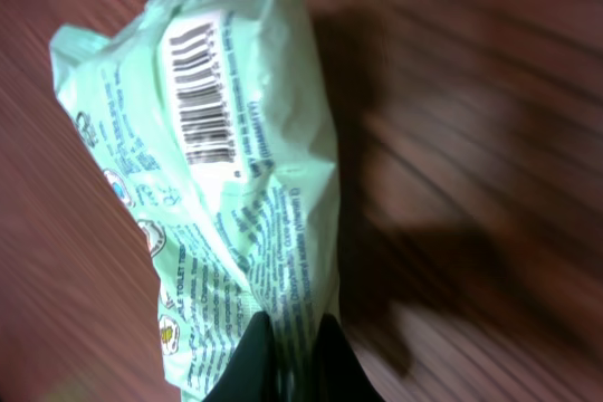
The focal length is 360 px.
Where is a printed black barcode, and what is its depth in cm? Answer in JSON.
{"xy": [203, 124], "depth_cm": 8.0}
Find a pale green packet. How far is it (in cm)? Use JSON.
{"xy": [191, 95], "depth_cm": 7.9}
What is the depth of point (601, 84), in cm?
7.0
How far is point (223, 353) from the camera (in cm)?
10.2
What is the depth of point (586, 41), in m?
0.070
